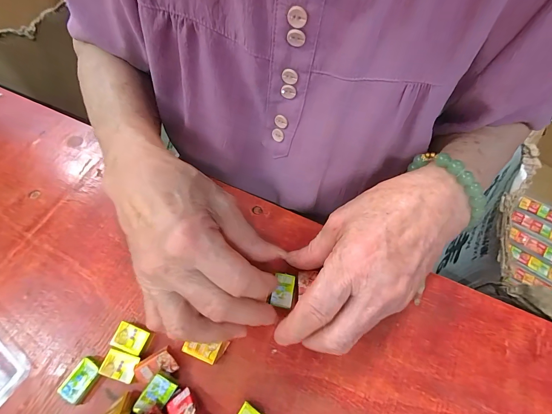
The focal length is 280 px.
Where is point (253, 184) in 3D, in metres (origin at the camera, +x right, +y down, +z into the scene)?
(-0.023, -0.024, 0.296)

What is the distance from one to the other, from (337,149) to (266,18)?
111 millimetres

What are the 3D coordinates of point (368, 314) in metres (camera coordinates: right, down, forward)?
(0.052, 0.060, 0.156)

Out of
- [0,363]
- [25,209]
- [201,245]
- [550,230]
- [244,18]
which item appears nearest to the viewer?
[201,245]

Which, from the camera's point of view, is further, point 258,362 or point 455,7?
point 258,362

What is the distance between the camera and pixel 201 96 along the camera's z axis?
242mm

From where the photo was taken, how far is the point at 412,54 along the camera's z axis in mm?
184

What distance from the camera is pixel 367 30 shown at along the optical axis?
17.7cm

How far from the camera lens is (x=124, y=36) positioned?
0.243 meters

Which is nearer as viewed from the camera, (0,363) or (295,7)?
(295,7)

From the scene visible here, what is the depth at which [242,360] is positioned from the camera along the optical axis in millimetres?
204

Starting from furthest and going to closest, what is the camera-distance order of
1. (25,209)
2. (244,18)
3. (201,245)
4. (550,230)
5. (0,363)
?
(550,230), (25,209), (0,363), (244,18), (201,245)

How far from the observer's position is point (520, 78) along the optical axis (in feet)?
0.632

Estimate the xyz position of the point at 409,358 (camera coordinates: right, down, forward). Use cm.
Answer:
(9.5, 10.6, 19.5)

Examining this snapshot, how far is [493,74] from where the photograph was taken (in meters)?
0.196

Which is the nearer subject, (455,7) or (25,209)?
(455,7)

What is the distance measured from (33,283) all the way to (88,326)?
6.9 cm

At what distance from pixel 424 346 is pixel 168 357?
18.0 cm

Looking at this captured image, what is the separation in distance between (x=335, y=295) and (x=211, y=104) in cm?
18.6

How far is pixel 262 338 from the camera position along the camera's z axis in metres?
0.209

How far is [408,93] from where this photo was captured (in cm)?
20.2

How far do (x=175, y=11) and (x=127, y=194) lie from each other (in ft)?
0.452

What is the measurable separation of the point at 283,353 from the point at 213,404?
56 mm
